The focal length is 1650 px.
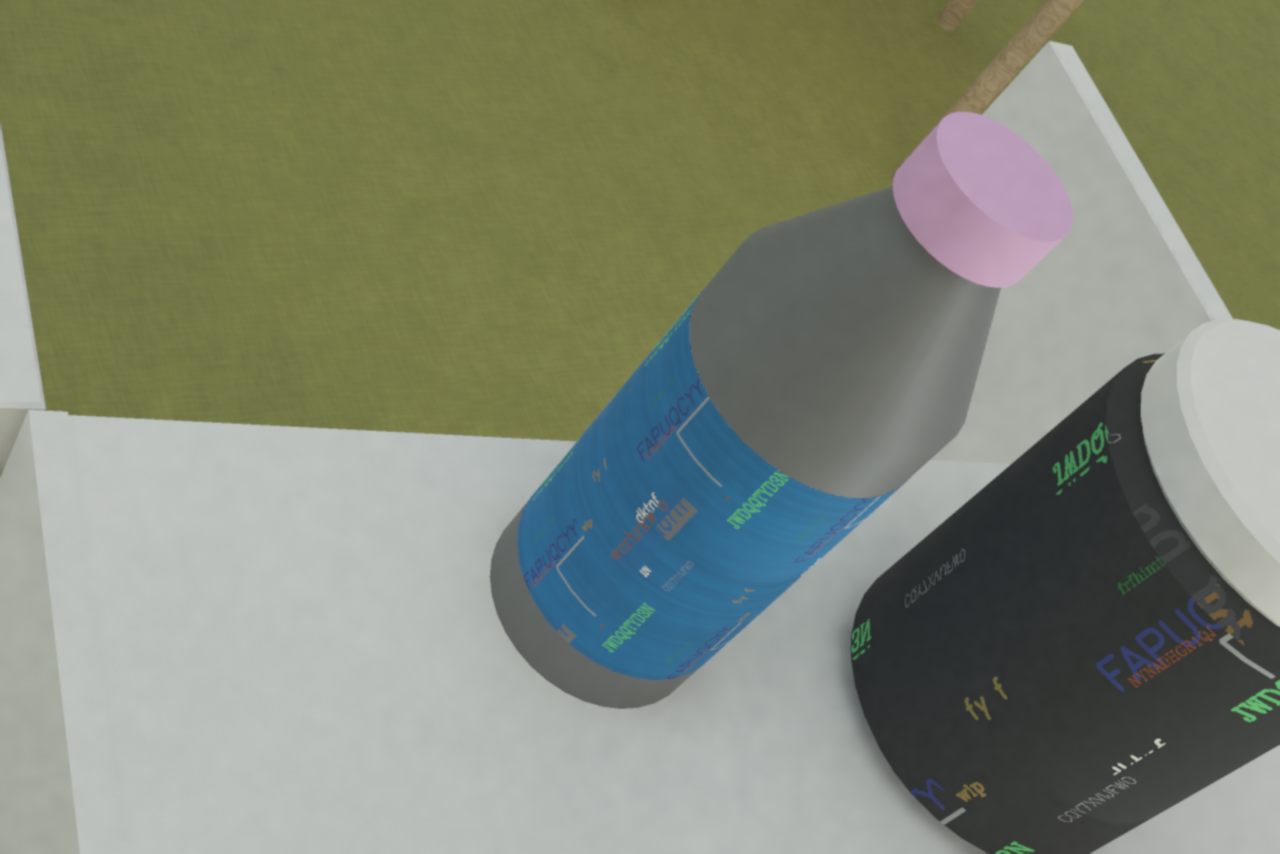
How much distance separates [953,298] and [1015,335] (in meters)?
0.430

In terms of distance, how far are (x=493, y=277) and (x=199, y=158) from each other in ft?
0.852

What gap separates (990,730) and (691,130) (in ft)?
4.434

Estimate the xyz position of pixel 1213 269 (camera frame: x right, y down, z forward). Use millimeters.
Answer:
(722, -198, 2075)

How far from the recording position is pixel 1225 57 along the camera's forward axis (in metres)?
2.488

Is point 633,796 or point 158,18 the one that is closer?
point 633,796

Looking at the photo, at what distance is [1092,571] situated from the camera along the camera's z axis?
35.3 cm

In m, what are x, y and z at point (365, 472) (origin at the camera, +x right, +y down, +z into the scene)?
(-0.064, 0.011, 0.384)

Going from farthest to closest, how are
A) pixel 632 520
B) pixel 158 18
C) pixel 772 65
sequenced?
1. pixel 772 65
2. pixel 158 18
3. pixel 632 520

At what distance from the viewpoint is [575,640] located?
1.194 feet

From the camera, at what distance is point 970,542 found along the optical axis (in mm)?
390

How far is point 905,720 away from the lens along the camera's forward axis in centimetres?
39.9

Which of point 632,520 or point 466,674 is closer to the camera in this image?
point 632,520

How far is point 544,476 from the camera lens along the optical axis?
1.350 ft

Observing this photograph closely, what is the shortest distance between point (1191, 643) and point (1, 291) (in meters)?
0.267

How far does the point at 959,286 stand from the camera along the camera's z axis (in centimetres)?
29.5

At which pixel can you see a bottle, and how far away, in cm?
[773, 418], 30.7 cm

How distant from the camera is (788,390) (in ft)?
0.993
